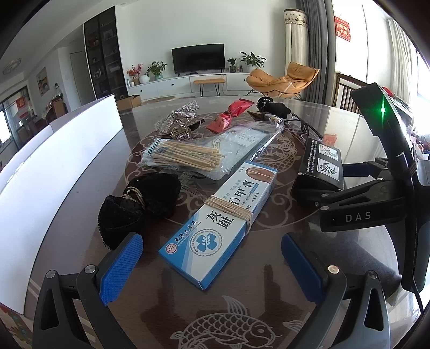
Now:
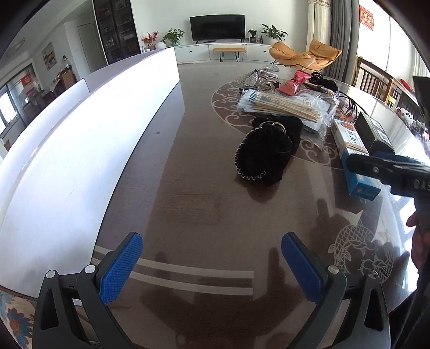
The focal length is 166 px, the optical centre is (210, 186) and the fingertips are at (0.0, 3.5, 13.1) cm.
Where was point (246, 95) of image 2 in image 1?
[149, 147]
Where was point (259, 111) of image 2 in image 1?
[159, 164]
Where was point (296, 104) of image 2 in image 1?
[195, 150]
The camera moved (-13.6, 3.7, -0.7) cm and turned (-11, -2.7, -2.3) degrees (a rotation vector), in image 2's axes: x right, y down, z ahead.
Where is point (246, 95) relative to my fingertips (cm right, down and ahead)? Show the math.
In image 1: (149, 147)
Lens distortion: too large to triangulate
Depth by eye ≈ 22.7 cm
Right of the camera ≈ 5.6 cm
Down from the camera ≈ -14.3 cm
Offset = (right, down, depth) - fingertips = (5.6, -14.3, 22.7) - (0.0, 3.5, 13.1) = (5.6, -17.8, 9.6) cm
If I closed now, would that point be between the fingertips? no
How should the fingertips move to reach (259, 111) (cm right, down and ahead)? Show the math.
In image 1: (159, 164)
Lens distortion: too large to triangulate
Depth by eye ≈ 22.3 cm
Right of the camera ≈ 7.3 cm
Down from the camera ≈ -11.3 cm
Offset = (right, down, depth) - fingertips = (7.3, -11.3, 22.3) - (0.0, 3.5, 13.1) = (7.3, -14.8, 9.2) cm
If I closed now, would that point be between the fingertips? no
